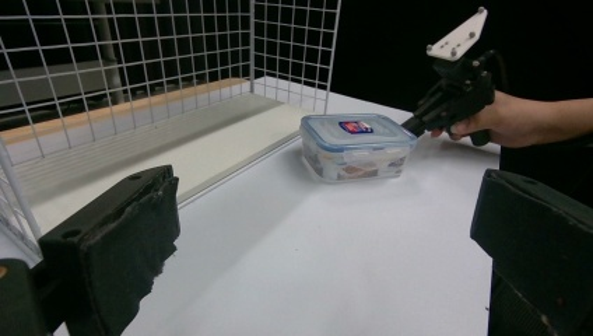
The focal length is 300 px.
Okay, the point at (x=322, y=111) versus the point at (x=249, y=135): which one's closer to the camera? Answer: point at (x=249, y=135)
What's the depth to the point at (x=265, y=105), in inches? Number only. Answer: 19.9
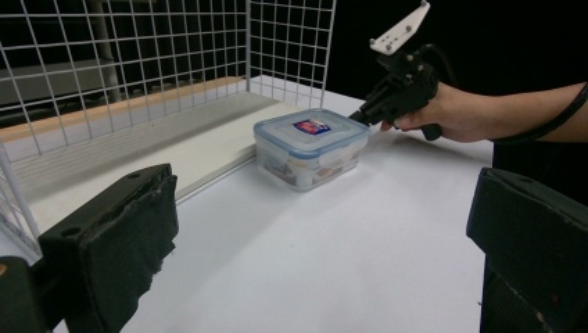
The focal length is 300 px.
Okay, the point at (x=347, y=215) versus the point at (x=375, y=96): which one's closer to the camera? Answer: point at (x=347, y=215)
What's the depth to the point at (x=179, y=128), in inches? Number only. Answer: 15.6
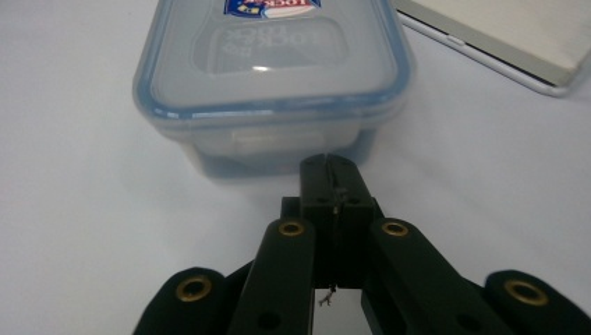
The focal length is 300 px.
What's the depth to the point at (x=88, y=119), in inches? Number only. Answer: 6.2
